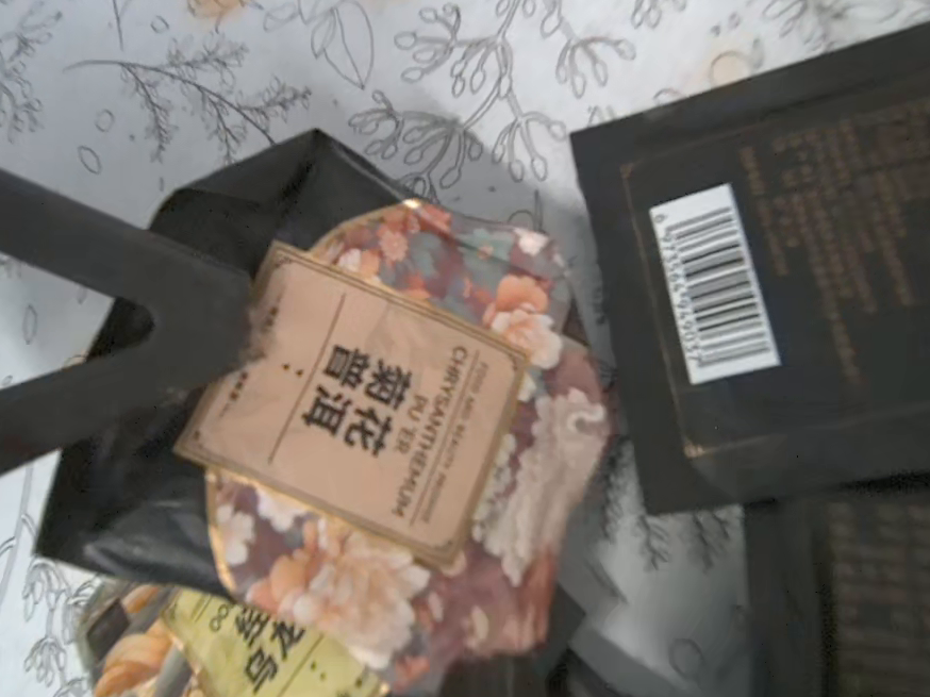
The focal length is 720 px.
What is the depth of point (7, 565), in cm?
17.8
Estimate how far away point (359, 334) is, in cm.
12.6
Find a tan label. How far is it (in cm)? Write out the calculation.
Pixel: (359, 402)
Edges: (246, 355), (498, 462)
Span in pixels = √((498 - 246)² + (462 - 355)²) = 274 px
True span ≈ 4.7 cm
Distance = focal length · true span / span in pixels = 720 · 4.7 / 274 = 12.4 cm
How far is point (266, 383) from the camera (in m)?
0.123
